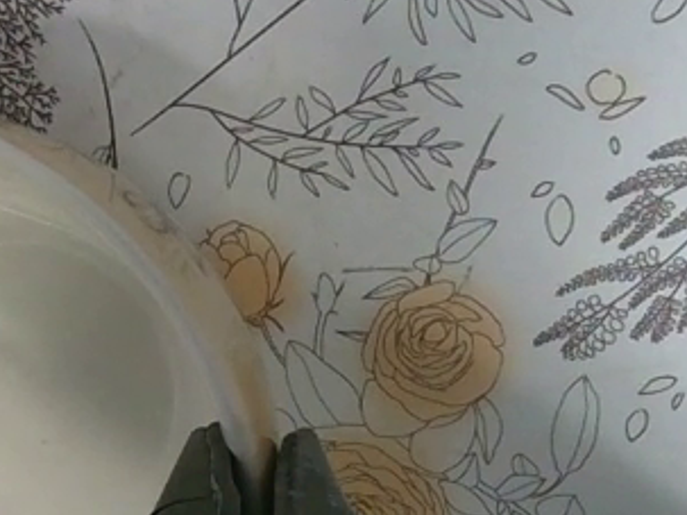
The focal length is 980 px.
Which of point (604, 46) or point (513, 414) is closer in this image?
point (604, 46)

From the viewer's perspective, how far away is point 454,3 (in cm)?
17.1

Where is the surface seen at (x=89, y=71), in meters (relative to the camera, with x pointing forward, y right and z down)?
(0.184, -0.048, -0.035)

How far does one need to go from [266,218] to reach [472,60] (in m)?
0.047

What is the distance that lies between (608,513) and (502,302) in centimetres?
4.8

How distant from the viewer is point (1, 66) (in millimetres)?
186

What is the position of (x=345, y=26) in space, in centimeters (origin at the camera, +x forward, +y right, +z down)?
(17.5, 0.0, -4.0)

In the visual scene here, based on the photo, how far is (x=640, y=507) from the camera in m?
0.191

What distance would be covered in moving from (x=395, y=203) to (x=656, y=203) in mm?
45

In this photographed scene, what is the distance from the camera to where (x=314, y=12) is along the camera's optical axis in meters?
0.175

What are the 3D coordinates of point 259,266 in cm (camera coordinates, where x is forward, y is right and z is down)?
(18.9, -1.7, 0.2)

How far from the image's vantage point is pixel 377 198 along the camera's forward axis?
0.598 feet

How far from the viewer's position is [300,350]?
193 mm

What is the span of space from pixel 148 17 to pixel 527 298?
0.086 metres

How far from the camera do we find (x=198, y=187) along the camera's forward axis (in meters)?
0.187

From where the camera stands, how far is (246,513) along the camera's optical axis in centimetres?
10.3

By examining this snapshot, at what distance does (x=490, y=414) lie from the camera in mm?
190

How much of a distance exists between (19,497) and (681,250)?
13.3 centimetres

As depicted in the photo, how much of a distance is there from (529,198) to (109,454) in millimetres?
94
